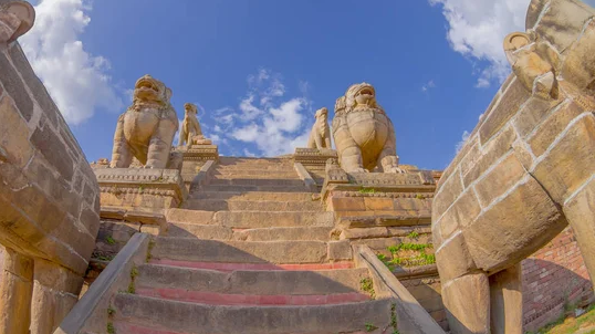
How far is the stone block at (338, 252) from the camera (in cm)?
427.3
